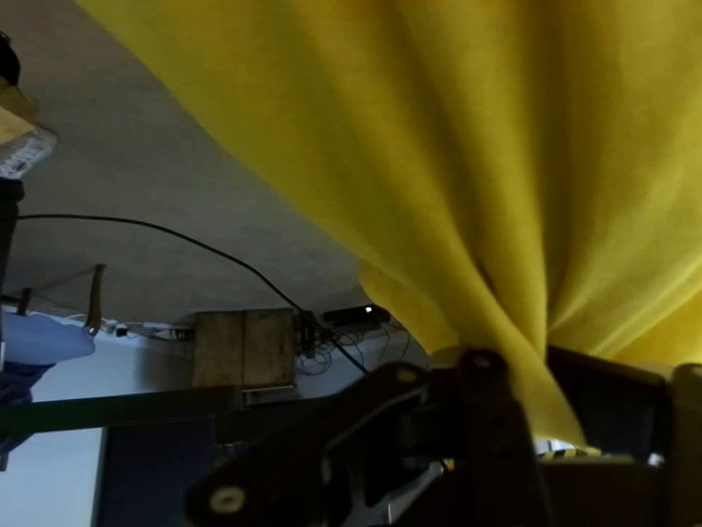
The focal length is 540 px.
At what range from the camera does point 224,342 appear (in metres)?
3.158

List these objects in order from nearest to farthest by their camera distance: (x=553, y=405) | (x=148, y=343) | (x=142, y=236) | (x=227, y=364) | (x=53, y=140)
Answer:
(x=553, y=405) < (x=53, y=140) < (x=142, y=236) < (x=227, y=364) < (x=148, y=343)

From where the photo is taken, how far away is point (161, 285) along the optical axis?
2769 millimetres

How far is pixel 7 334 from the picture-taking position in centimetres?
218.8

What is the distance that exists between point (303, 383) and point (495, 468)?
3408 millimetres

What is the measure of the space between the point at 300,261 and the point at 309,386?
3.588 ft

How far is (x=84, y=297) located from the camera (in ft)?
9.314

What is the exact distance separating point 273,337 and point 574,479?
3.101 metres

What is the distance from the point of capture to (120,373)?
3321 millimetres

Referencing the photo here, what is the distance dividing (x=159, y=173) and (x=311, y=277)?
1.133 m

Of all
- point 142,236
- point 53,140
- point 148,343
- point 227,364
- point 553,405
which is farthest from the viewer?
point 148,343

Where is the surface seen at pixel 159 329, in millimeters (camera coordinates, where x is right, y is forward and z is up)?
(-1181, 3437, -411)

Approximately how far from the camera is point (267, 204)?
2090 mm

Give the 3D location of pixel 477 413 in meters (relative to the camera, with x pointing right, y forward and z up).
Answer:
(0.023, 0.098, -0.028)

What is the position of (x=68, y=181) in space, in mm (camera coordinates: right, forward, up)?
(-933, 1872, 273)

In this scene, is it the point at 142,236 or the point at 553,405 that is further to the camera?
the point at 142,236

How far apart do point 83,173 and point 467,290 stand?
1960 mm

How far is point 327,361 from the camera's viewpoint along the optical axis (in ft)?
11.293

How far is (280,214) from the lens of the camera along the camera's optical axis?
2.170m

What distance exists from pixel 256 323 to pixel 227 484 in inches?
123.75

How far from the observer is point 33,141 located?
1604 millimetres

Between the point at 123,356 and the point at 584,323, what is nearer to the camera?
the point at 584,323
